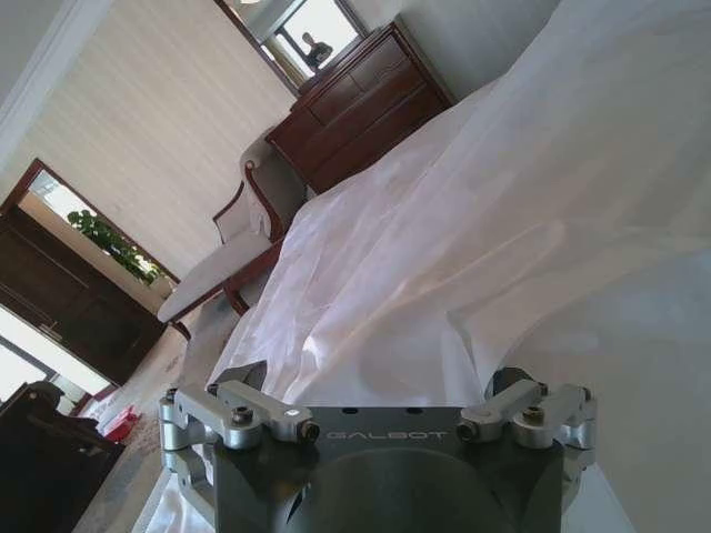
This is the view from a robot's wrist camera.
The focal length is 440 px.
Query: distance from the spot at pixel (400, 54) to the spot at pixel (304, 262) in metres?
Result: 1.93 metres
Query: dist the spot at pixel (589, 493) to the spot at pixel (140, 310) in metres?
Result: 5.14 metres
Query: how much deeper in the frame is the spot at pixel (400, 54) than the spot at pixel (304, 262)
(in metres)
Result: 1.39 metres
